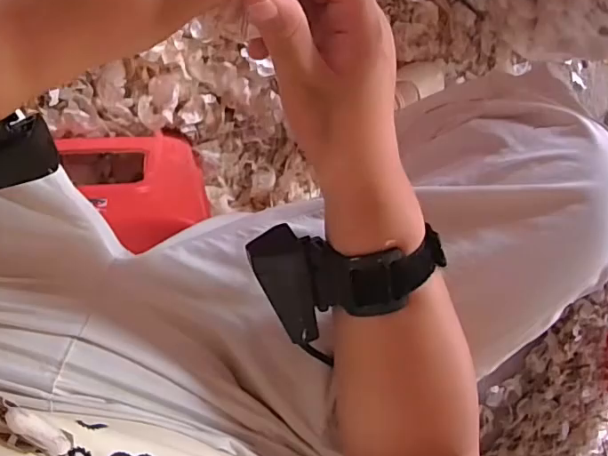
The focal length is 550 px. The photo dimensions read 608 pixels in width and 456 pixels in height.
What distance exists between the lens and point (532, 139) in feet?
1.297

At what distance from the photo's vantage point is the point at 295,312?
0.323 m

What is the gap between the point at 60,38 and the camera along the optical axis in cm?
21.1

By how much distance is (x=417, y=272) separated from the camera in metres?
0.300

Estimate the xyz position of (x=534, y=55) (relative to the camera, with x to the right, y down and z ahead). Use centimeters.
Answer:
(37.7, -23.7, 77.8)

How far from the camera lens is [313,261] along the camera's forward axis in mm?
310

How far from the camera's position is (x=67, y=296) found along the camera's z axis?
308 millimetres

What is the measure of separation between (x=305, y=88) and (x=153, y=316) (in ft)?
0.569

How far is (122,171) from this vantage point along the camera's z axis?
630 mm

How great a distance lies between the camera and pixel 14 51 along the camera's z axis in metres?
0.205

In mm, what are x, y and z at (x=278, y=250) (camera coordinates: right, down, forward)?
(-14, 12, 305)

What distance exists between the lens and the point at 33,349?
10.50 inches

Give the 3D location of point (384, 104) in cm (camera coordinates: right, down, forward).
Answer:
(4.1, -5.7, 26.0)
